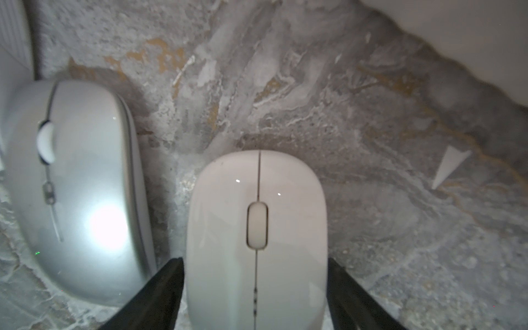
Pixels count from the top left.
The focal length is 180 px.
Please estimate the fingertips' distance from the silver mouse @ 76,186. Give it in cm. Round it. Just the number.
9
